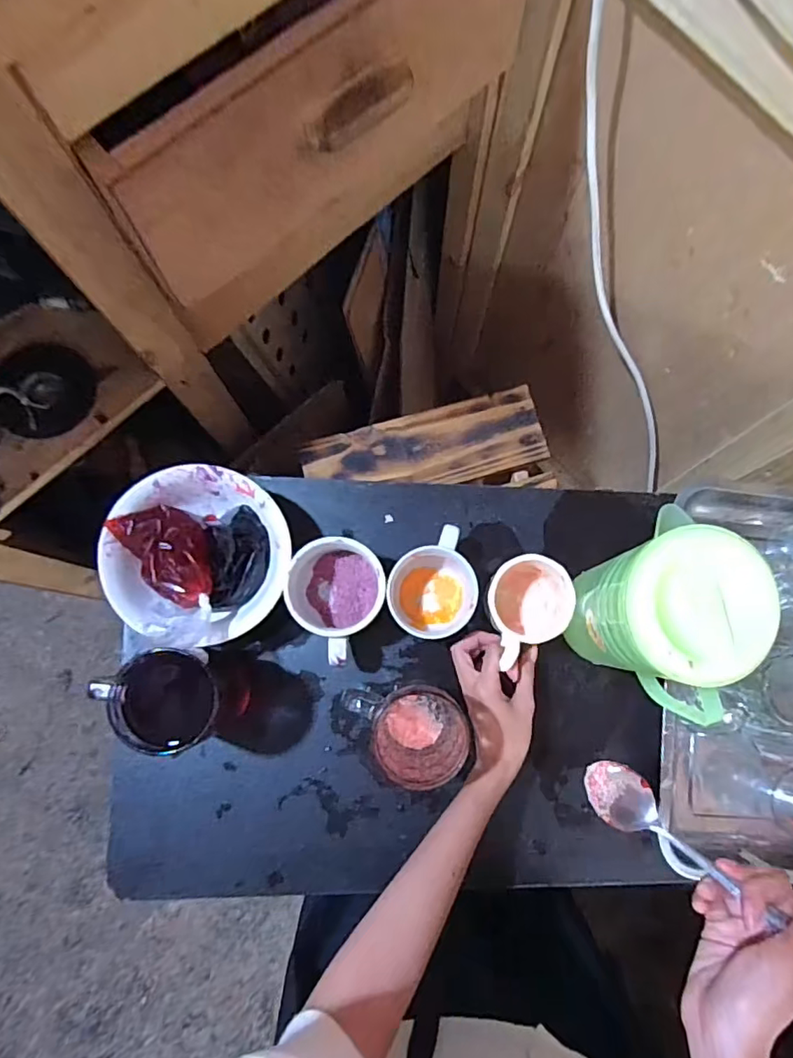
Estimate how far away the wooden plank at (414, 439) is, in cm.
68.5
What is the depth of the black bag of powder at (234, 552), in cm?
49.4
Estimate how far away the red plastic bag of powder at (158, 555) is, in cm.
47.9
